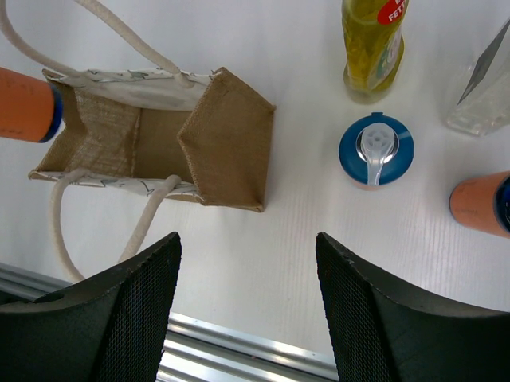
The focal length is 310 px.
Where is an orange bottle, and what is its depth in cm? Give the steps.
Pixel: (30, 103)
Edges: (31, 77), (31, 141)
Span in the image = 141 - 77 = 64 px
Physical span ≈ 5.3 cm
Distance from the camera = focal length * physical span / span in the image = 310 * 5.3 / 64 = 25.7 cm
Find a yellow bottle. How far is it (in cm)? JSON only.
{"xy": [372, 36], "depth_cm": 23.7}
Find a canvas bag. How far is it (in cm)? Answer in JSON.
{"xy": [142, 126], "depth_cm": 46.7}
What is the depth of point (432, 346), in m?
0.054
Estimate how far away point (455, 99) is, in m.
0.342
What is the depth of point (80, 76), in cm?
32.1
